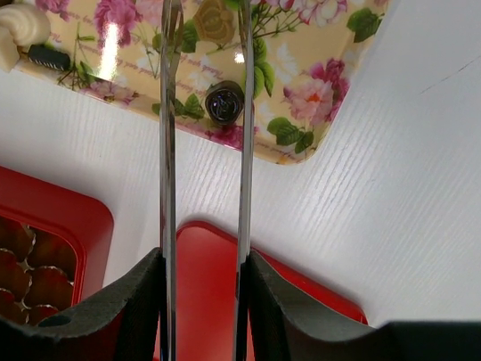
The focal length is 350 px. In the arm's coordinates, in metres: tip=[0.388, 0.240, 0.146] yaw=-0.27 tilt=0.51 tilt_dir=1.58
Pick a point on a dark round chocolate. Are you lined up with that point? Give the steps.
Dark round chocolate: at (224, 98)
Where the gripper would land: (232, 174)
Offset right in the image ≈ -0.005 m
Offset up in the image ≈ 0.057 m
Image right, in the arm's axes = (cos(yaw), sin(yaw)) = (cos(-0.27), sin(-0.27)) = (0.964, -0.267)
Image up, in the arm's axes = (-sin(yaw), cos(yaw)) = (0.267, 0.964)
Move = offset right × image right + offset up × image up = -0.005 × (0.964, -0.267) + 0.057 × (0.267, 0.964) = (0.010, 0.056) m
Target = tip + move = (0.388, 0.240) + (0.010, 0.056) = (0.398, 0.296) m
Distance to move = √(0.010² + 0.056²) = 0.057 m
Lined up (within 0.02 m)? 0.057 ≥ 0.02, so no
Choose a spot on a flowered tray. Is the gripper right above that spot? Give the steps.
Flowered tray: at (311, 42)
Where the gripper would land: (232, 174)
Offset right in the image ≈ 0.047 m
Offset up in the image ≈ 0.091 m
Image right, in the arm's axes = (cos(yaw), sin(yaw)) = (cos(-0.27), sin(-0.27)) = (0.964, -0.267)
Image up, in the arm's axes = (-sin(yaw), cos(yaw)) = (0.267, 0.964)
Move = offset right × image right + offset up × image up = 0.047 × (0.964, -0.267) + 0.091 × (0.267, 0.964) = (0.070, 0.075) m
Target = tip + move = (0.388, 0.240) + (0.070, 0.075) = (0.458, 0.315) m
Distance to move = √(0.070² + 0.075²) = 0.103 m
Lined up (within 0.02 m)? 0.103 ≥ 0.02, so no
